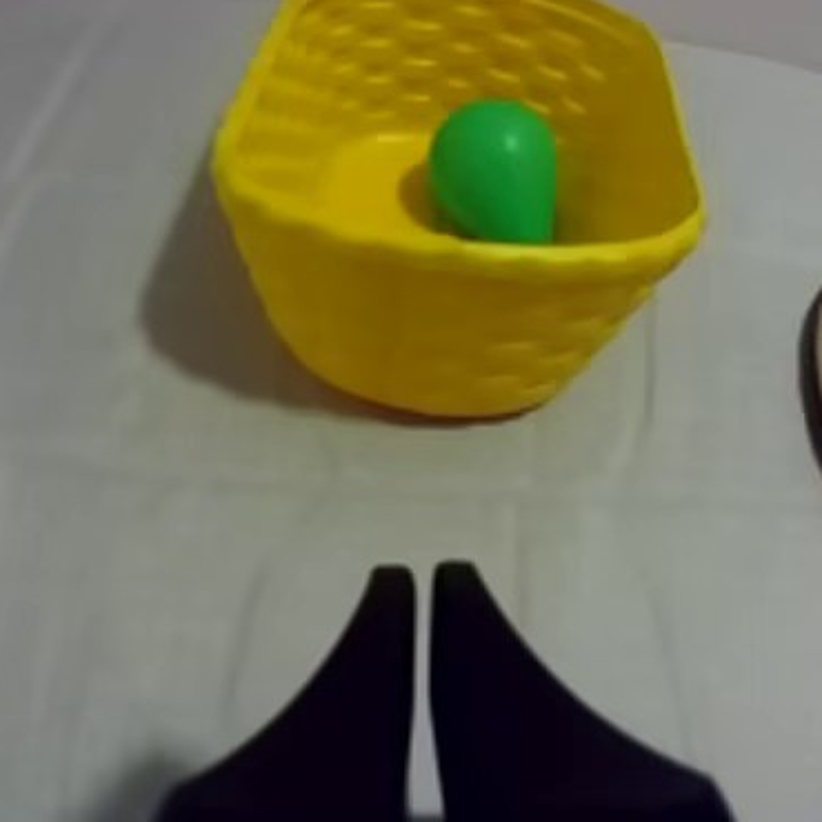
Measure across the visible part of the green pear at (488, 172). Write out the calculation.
Real size: about 6.3 cm
Edge pixels: (427, 172), (554, 172)
Size in pixels = 554 - 427 = 127 px
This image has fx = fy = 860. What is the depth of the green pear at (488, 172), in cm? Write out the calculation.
Distance from the camera = focal length * real size / size in pixels = 860 * 6.3 / 127 = 42.7 cm
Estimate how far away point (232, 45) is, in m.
0.57
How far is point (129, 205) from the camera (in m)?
0.45
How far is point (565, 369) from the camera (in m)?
0.36
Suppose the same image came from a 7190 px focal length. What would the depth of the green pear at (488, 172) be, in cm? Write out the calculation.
Distance from the camera = focal length * real size / size in pixels = 7190 * 6.3 / 127 = 356.7 cm
